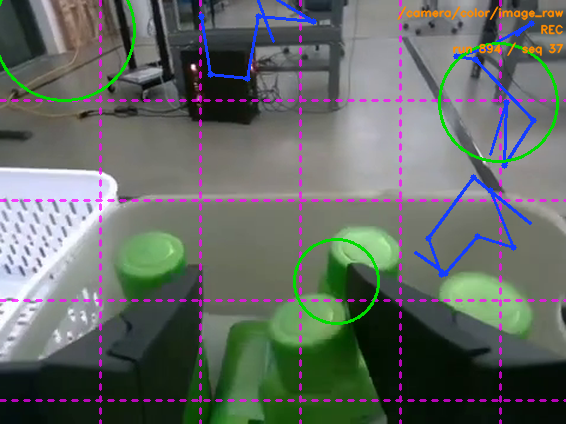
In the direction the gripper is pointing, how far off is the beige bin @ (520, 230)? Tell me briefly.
Estimated 0.051 meters.
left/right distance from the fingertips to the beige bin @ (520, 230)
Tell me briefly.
Looks like 0.105 meters to the right.
